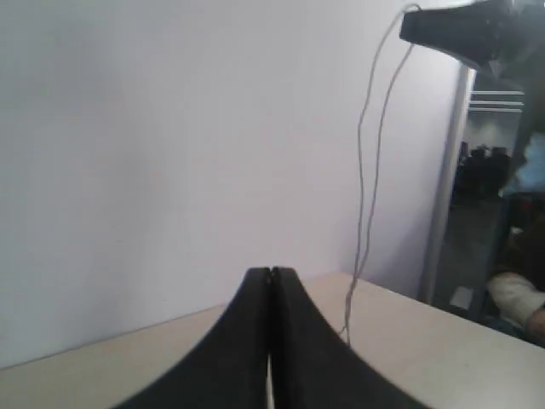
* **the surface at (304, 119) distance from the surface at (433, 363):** 51.2 cm
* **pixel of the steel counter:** No steel counter in view
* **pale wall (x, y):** (127, 128)
